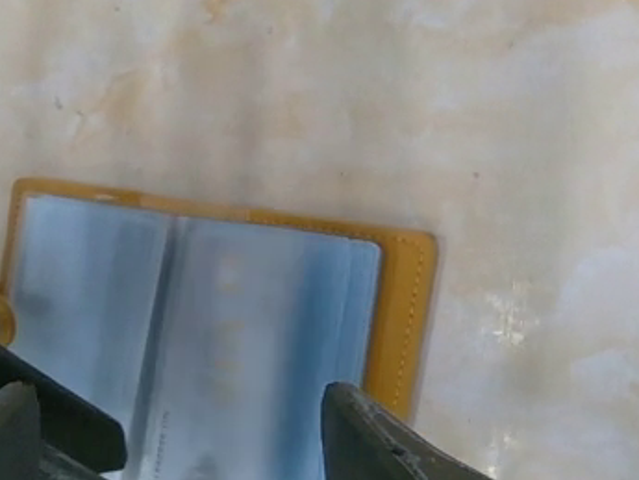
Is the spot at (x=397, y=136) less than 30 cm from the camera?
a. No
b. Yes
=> b. Yes
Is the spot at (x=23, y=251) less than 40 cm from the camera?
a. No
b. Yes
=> b. Yes
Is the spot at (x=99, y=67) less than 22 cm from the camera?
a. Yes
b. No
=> b. No
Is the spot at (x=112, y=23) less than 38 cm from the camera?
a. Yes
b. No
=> a. Yes
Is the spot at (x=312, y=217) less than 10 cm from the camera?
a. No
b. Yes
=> a. No
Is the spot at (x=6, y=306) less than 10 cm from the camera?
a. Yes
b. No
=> b. No
